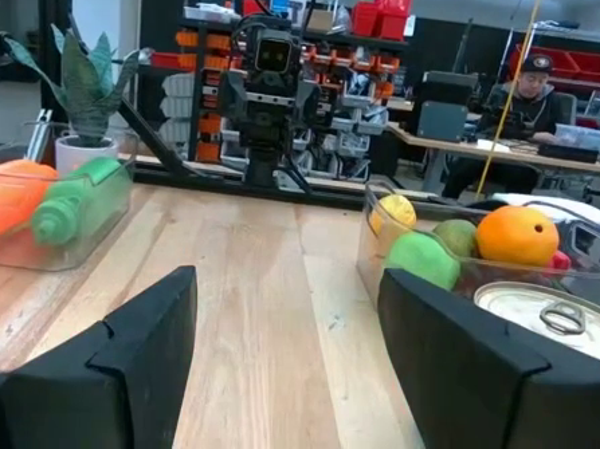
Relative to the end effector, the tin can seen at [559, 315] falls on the right.
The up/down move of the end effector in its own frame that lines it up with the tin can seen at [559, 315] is ninety-two millimetres down.
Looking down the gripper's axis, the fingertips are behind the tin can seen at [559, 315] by one hundred twenty-three millimetres.
